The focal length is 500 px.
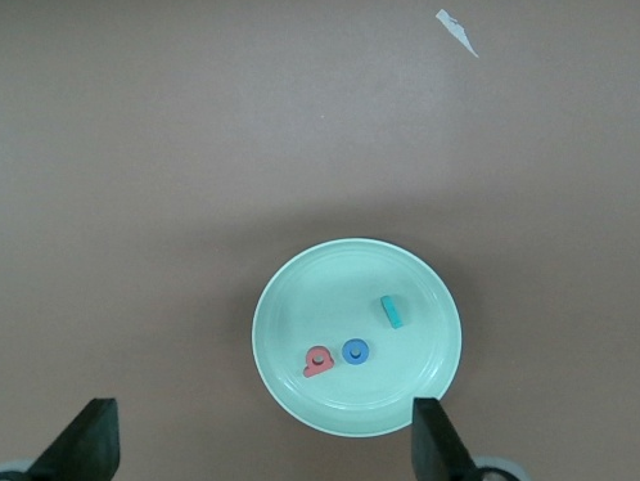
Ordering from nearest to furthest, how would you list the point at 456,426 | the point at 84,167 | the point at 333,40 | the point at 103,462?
the point at 103,462 → the point at 333,40 → the point at 84,167 → the point at 456,426

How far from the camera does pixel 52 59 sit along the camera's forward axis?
0.47 m

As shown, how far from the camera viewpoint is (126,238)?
1.627 ft

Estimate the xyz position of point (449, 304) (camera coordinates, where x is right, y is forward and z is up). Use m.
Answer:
(0.119, 0.469, -0.058)

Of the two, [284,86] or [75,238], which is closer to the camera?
[284,86]

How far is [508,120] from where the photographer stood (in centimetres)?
46.1

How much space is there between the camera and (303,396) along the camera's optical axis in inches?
20.00

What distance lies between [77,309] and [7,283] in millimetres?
81

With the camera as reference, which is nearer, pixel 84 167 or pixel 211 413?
pixel 84 167

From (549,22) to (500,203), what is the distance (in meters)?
0.17

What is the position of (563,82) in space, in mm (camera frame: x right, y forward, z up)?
(221, 453, 143)

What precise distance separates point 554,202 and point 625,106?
0.10 metres

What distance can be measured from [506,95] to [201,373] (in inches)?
15.96

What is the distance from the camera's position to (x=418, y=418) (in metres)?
0.14

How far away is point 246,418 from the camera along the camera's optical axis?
0.53 m

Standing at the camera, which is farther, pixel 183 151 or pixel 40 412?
pixel 40 412

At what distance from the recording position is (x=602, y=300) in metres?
0.49

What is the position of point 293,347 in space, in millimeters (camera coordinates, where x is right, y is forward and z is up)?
(-27, 504, -107)

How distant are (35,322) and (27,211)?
0.388ft

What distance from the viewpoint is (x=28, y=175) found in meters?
0.49

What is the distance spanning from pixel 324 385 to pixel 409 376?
8.5 cm

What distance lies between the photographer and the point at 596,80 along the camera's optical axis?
1.481ft

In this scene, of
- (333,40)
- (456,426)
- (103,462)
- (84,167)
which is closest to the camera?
(103,462)
